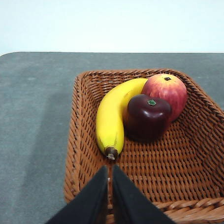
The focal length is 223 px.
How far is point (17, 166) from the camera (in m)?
0.28
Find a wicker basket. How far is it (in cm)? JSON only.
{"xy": [195, 163], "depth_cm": 27.8}
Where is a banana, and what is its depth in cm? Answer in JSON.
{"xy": [113, 115], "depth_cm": 29.5}
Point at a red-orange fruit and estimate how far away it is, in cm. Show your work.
Pixel: (168, 90)
Endpoints: (151, 76), (183, 109)
Size in pixels = √((183 - 151)² + (109 - 76)²) = 46 px
True size ≈ 6.8 cm
Distance from the camera = focal length × true size / size in pixels = 223 × 6.8 / 46 = 33.0 cm
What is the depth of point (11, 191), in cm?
25.1
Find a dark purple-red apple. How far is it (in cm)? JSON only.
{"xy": [147, 118], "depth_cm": 27.4}
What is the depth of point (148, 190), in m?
0.24
